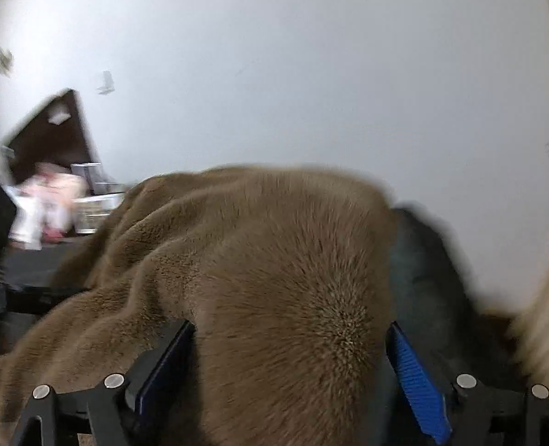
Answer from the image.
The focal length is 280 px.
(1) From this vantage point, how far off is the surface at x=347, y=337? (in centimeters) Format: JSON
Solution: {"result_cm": 8.5}
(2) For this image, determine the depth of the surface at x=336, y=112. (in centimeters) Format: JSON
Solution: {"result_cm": 76.0}
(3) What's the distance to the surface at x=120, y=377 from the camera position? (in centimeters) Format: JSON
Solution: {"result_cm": 6.4}
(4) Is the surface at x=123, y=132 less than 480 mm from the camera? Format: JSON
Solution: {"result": false}
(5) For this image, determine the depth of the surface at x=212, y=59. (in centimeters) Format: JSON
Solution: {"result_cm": 78.6}
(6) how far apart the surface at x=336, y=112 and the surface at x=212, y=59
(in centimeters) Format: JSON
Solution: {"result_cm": 42.9}
